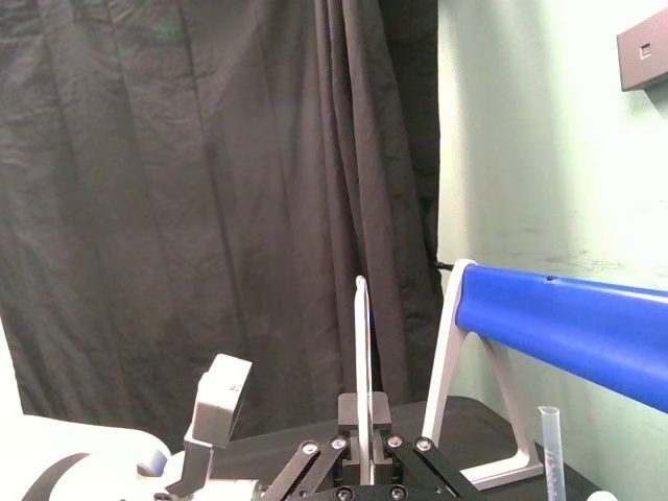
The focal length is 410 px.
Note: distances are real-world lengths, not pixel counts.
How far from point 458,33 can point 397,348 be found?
85.5cm

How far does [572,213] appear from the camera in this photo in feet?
2.630

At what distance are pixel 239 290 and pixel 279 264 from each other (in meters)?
0.133

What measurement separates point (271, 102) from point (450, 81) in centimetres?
51.6

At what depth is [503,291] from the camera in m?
0.394

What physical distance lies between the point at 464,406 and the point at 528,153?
0.563 meters

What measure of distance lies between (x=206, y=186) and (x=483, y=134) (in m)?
0.751

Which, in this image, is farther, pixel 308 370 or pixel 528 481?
pixel 308 370

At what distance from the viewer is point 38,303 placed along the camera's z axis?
114.9cm

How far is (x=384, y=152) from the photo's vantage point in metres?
0.853

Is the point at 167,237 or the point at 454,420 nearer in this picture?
the point at 454,420

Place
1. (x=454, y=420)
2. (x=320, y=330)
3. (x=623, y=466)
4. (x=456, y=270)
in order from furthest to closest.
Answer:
1. (x=320, y=330)
2. (x=623, y=466)
3. (x=454, y=420)
4. (x=456, y=270)

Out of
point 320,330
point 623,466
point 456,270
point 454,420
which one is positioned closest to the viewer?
point 456,270

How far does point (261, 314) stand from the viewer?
1.145 m

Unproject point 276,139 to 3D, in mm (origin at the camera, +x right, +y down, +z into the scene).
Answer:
(-169, -321, 1118)

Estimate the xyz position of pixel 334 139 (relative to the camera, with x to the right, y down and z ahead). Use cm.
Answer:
(-0.9, -28.6, 99.8)

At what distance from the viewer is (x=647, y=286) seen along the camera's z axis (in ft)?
2.185

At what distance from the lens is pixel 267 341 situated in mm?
1149

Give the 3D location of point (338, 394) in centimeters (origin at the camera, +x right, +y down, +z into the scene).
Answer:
(0.2, 35.2, 105.5)

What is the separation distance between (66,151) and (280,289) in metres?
0.702

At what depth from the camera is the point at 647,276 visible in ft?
2.177

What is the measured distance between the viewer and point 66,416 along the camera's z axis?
3.829ft

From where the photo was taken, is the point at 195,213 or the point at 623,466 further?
the point at 195,213
